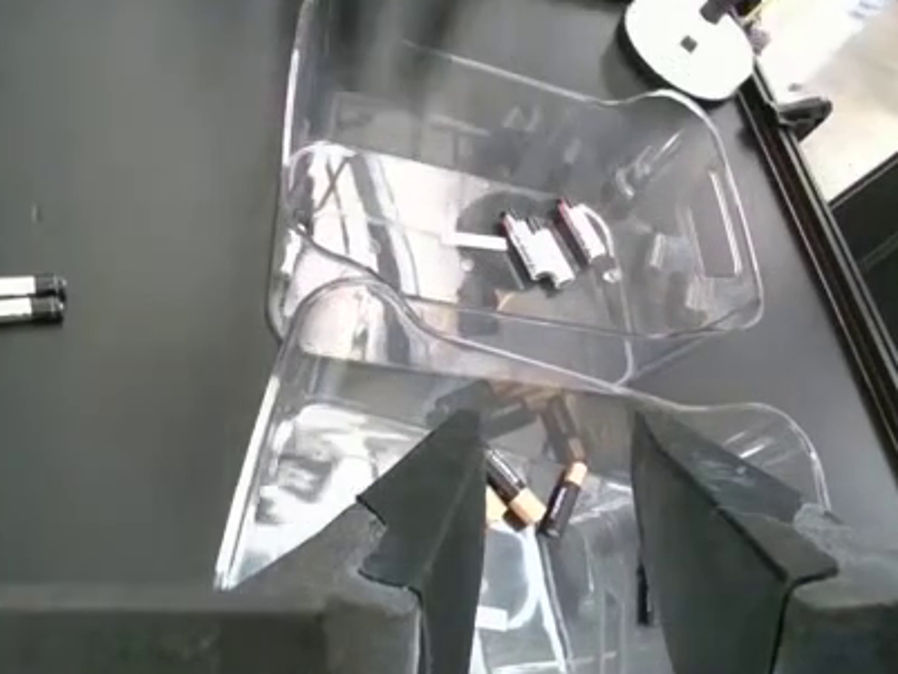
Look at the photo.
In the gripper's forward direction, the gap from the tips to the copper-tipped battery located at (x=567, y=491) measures 9 in.
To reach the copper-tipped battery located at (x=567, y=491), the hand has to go right.
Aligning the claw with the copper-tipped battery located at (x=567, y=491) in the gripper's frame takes 1 in right and 6 in down.
